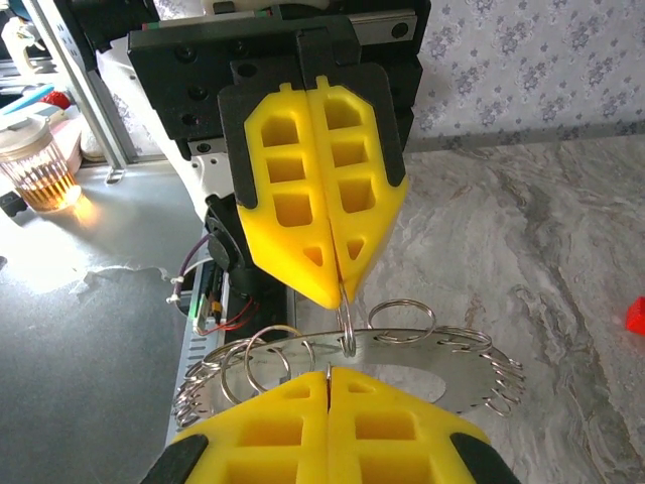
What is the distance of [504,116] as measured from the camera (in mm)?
715

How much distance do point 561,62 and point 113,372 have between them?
2.618 ft

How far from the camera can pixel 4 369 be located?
1.412 feet

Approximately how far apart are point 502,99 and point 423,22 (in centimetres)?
63.6

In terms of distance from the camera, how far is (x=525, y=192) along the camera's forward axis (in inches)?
23.65

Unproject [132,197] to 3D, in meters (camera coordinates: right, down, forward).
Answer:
(-0.308, -0.073, 0.630)

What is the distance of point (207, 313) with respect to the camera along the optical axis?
0.47 metres

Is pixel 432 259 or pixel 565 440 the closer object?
pixel 565 440

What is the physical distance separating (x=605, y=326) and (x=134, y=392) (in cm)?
51.8

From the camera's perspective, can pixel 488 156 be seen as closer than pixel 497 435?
No

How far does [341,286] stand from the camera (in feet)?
0.37

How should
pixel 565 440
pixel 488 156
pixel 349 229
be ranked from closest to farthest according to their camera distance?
pixel 349 229
pixel 565 440
pixel 488 156

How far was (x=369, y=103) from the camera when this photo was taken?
118mm

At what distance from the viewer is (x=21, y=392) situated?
0.41 m

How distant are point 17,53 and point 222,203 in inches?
35.49

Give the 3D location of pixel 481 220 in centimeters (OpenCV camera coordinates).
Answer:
(22.6, -3.2, 56.3)

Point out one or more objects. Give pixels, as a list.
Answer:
- keyring [476, 343]

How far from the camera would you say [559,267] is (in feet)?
1.63
